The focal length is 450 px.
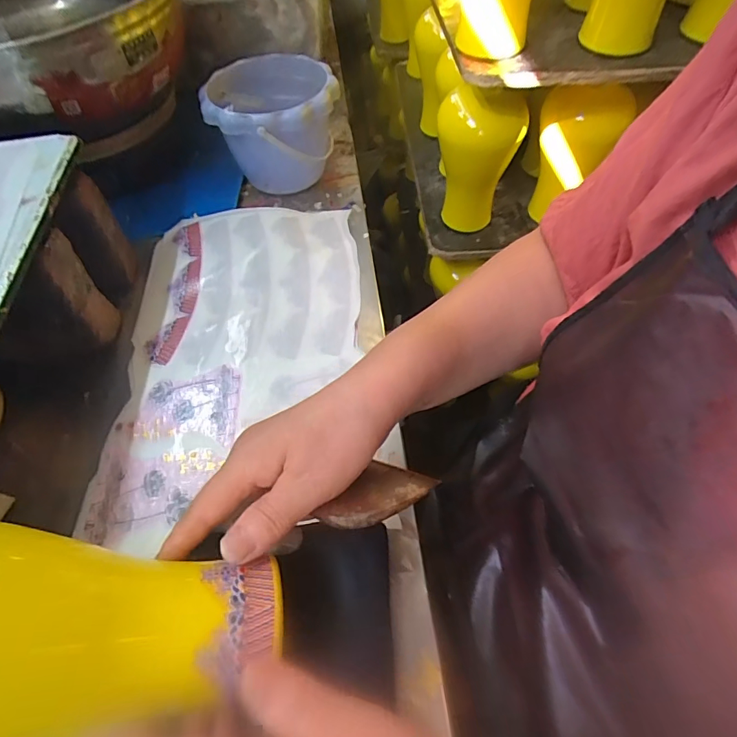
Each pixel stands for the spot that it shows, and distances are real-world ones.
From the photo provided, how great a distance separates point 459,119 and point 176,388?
430 millimetres

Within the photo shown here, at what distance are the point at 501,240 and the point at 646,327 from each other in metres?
0.482

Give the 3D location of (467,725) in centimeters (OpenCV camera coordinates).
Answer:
(7.2, 25.7, 32.8)

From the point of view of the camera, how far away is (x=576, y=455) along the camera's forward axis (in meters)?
0.228

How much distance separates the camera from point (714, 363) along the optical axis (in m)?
0.172

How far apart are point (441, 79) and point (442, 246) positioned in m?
0.249

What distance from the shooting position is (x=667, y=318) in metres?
0.187

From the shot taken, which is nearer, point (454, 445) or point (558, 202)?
point (558, 202)

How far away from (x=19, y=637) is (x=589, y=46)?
2.114ft

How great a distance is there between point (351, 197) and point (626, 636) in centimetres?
53.0

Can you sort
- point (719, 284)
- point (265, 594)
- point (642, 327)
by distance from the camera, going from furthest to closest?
1. point (265, 594)
2. point (642, 327)
3. point (719, 284)

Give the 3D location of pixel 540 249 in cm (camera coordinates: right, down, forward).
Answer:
(13.1, -9.0, 34.6)

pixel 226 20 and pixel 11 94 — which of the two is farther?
pixel 226 20

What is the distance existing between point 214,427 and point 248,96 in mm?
421

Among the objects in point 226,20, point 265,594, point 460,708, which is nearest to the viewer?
point 265,594

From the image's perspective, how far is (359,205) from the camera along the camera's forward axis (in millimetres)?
577

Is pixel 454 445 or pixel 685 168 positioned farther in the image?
pixel 454 445

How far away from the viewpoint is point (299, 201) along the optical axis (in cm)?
58.8

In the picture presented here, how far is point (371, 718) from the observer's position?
0.192 metres

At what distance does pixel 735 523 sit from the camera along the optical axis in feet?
0.543

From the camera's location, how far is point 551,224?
341 millimetres

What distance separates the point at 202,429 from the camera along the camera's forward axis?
1.308 feet

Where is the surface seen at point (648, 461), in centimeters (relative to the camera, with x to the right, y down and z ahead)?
(11.9, 4.0, 19.3)
